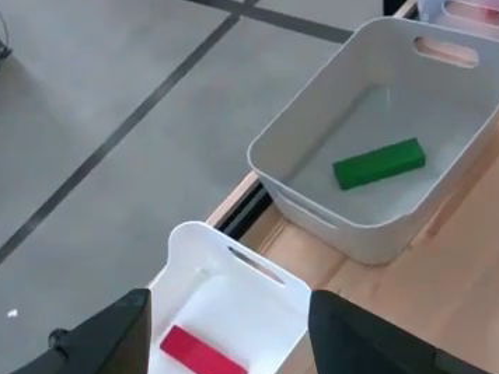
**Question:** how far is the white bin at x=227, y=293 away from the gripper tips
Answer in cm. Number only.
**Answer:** 30.5

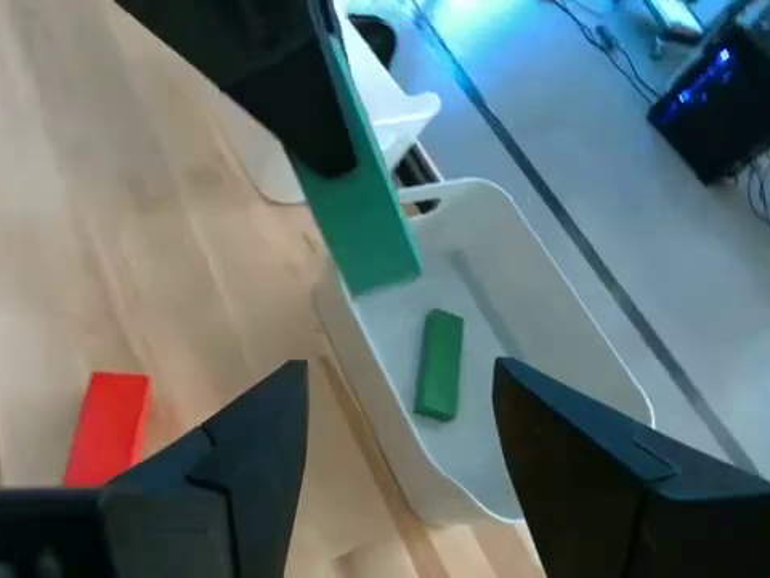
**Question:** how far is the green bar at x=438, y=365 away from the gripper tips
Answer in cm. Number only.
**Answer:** 24.5

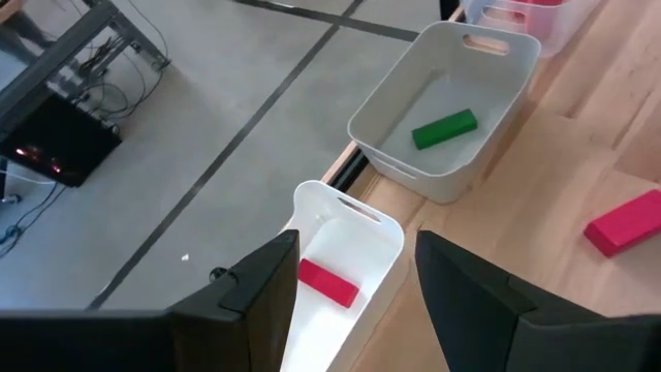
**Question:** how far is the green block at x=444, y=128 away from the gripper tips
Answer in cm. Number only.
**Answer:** 34.2

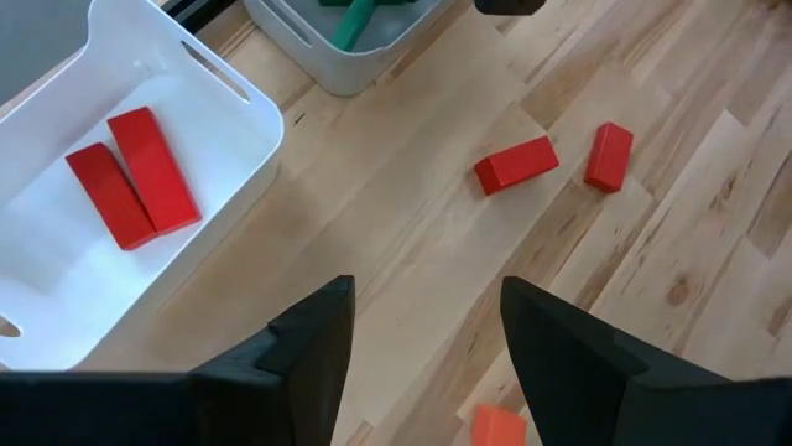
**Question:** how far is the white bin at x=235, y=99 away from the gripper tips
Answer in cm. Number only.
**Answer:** 23.8

